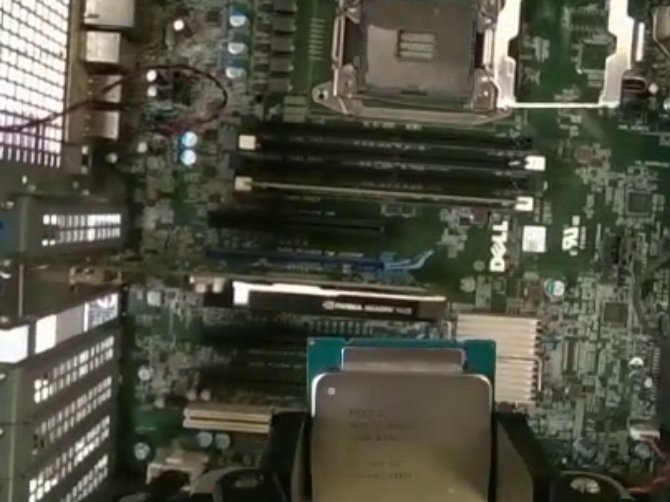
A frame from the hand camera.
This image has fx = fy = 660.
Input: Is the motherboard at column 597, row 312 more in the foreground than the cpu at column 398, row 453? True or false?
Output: false
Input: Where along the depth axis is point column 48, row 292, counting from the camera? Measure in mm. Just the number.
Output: 261
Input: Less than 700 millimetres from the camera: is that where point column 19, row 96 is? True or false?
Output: true
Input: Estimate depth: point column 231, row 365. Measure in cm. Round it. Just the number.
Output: 35
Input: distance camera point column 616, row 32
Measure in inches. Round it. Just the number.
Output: 12
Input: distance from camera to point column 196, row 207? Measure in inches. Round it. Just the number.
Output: 14
